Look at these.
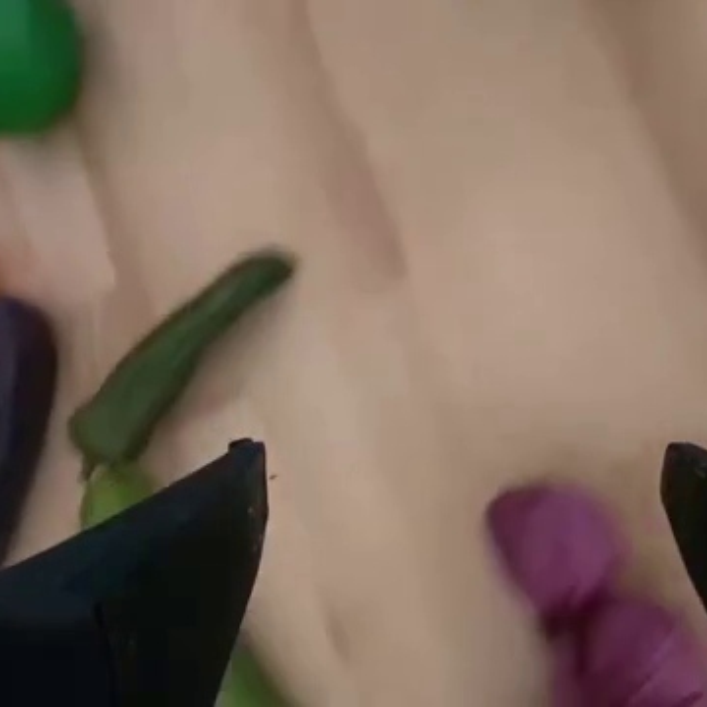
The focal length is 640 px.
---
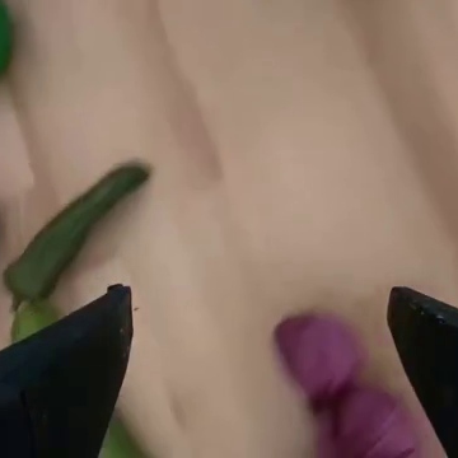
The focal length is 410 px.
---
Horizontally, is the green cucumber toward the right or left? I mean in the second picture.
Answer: Left
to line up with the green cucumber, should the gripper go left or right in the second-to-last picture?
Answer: Left
